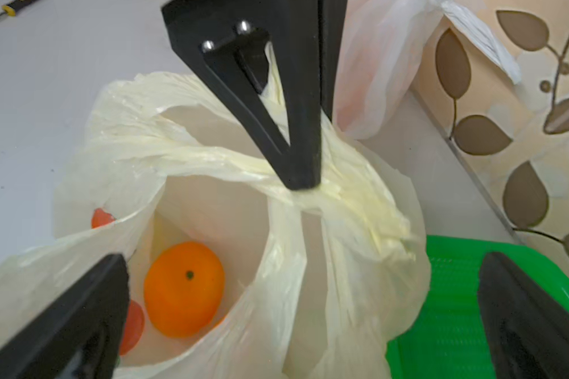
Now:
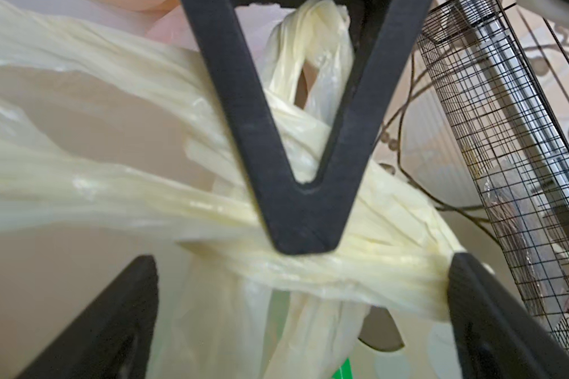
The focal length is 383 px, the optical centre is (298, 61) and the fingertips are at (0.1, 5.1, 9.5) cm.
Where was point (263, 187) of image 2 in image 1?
[265, 154]
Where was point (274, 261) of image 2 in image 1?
[286, 193]
